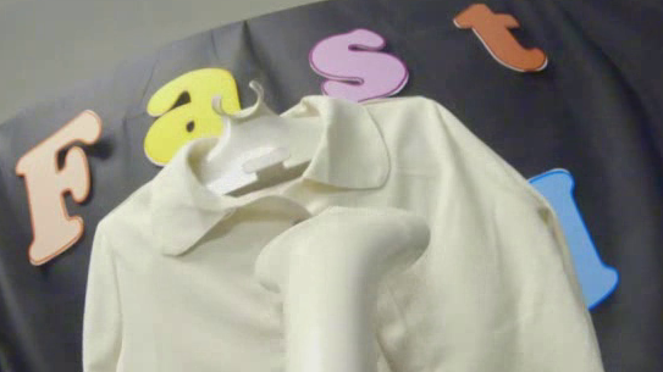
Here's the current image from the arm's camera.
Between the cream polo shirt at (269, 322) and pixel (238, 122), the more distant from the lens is pixel (238, 122).
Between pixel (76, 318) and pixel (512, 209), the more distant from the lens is pixel (76, 318).
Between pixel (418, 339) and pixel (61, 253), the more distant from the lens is pixel (61, 253).
